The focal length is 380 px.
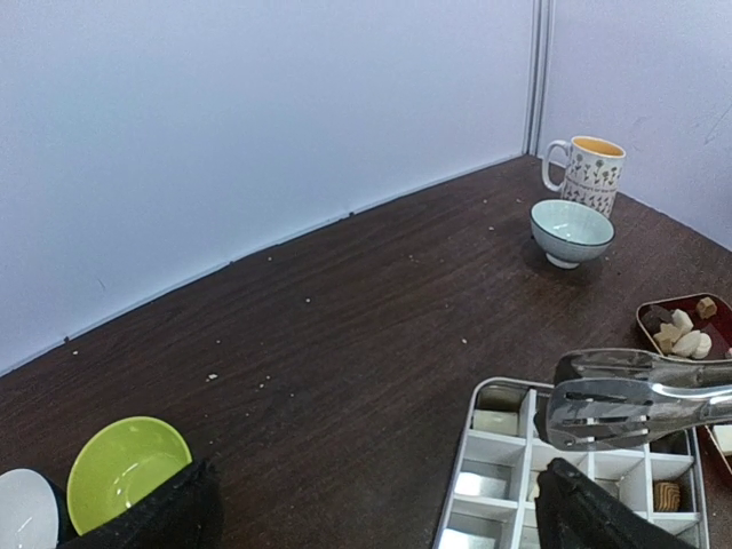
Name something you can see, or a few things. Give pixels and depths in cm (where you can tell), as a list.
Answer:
- green bowl [124,469]: 24.7 cm
- pale bowl [572,231]
- mug [589,172]: 48.3 cm
- white bowl [23,509]
- tin [503,458]: 24.1 cm

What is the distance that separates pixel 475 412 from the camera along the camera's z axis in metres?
0.283

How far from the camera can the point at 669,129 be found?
529 mm

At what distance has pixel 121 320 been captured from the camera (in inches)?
16.50

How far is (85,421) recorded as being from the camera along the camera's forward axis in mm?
302

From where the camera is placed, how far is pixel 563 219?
475 mm

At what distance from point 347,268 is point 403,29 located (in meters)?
0.382

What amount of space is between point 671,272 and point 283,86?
594 millimetres

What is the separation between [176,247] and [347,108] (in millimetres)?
312

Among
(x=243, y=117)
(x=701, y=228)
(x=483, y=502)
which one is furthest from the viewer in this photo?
(x=701, y=228)

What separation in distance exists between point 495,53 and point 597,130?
0.265 m

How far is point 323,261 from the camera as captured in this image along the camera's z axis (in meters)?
0.492

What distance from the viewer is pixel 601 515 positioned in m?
0.061

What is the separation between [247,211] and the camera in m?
0.509

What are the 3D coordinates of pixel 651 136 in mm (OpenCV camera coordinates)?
(526, -285, 568)

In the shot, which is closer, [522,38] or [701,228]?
[701,228]

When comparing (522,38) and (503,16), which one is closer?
(503,16)

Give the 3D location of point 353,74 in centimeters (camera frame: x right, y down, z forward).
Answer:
(-3.2, -30.5, 50.0)
